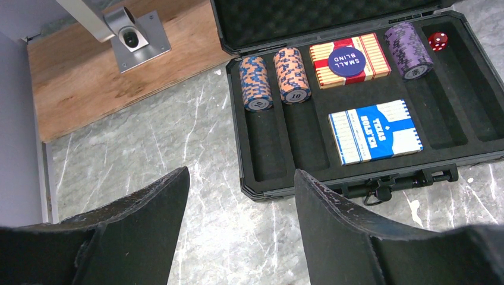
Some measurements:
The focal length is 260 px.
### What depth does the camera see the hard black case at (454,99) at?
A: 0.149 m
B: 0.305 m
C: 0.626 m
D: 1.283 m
B: 0.305 m

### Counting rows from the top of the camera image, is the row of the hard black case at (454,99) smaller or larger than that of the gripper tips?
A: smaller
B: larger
A: smaller

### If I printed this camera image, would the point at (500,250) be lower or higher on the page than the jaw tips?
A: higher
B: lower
B: lower

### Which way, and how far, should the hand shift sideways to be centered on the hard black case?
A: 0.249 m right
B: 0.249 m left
A: 0.249 m right

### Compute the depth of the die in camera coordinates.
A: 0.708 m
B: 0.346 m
B: 0.346 m

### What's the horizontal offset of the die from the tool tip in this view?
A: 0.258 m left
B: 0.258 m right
B: 0.258 m right

